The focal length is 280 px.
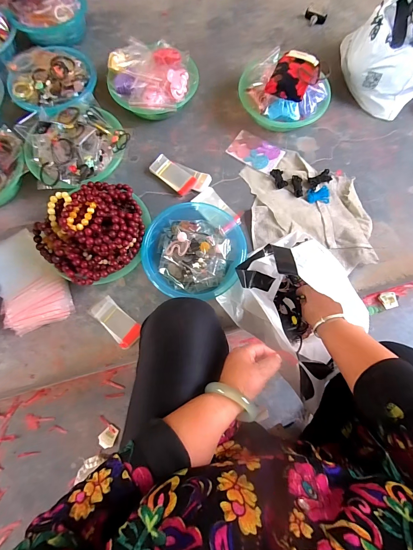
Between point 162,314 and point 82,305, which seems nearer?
point 162,314

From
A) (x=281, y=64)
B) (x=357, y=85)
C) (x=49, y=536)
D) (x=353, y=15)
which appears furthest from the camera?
(x=353, y=15)

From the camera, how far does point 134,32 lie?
0.932 metres

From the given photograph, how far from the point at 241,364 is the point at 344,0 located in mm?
1315

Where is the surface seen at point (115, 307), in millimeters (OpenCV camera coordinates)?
(-211, 76, 658)

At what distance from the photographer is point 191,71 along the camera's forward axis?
778mm

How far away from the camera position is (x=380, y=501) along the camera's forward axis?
23.1cm

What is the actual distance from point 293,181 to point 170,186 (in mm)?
324

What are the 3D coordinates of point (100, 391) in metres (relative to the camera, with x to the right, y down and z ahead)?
(-0.294, 0.324, 0.788)

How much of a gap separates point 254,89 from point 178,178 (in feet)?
1.041

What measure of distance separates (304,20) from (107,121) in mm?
789

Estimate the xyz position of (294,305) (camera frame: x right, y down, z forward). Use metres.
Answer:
(0.196, 0.068, 0.631)

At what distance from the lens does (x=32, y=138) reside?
69.5 cm

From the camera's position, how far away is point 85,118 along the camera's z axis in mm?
696

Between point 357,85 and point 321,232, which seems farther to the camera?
point 357,85

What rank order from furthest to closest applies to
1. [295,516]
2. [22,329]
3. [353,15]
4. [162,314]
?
[353,15]
[22,329]
[162,314]
[295,516]

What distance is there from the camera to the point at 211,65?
872mm

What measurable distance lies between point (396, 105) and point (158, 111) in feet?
2.241

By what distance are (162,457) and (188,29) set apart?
3.903ft

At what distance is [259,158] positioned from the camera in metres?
0.781

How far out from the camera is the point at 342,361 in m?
0.426

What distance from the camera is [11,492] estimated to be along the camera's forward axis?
741 millimetres

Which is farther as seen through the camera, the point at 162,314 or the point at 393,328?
the point at 393,328
